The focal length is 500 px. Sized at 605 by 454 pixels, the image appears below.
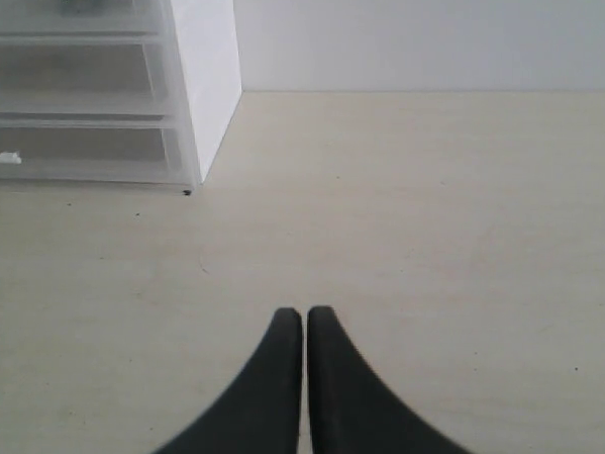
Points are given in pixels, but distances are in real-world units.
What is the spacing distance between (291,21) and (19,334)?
0.458 metres

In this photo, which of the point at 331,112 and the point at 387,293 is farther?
the point at 331,112

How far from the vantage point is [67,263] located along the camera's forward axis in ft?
1.353

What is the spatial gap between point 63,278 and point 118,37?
0.196m

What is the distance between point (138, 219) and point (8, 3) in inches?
7.94

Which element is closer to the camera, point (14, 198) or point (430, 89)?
point (14, 198)

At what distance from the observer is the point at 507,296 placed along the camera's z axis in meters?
0.367

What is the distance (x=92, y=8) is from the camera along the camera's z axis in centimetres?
39.9

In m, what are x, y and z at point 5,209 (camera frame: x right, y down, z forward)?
(-0.278, -0.016, 0.474)

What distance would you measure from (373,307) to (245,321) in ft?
0.301

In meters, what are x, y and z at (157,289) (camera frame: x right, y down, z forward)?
(-0.111, 0.048, 0.385)

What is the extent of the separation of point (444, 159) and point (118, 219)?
33.2 cm

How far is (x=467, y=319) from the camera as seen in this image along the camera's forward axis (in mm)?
351

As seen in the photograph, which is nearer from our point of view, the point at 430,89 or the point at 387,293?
the point at 387,293

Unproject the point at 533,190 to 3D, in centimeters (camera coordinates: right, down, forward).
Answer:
(22.0, -3.5, 47.4)

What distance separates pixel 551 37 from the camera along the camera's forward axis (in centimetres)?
60.2

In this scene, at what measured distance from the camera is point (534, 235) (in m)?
0.421

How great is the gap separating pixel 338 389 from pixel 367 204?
388mm

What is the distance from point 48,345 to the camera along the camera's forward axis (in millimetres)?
346

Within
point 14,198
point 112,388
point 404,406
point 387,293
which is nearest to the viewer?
point 404,406

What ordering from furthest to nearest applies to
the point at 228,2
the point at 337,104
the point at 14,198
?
the point at 337,104 > the point at 228,2 > the point at 14,198

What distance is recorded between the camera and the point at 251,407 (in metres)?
0.076

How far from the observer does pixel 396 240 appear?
422 millimetres
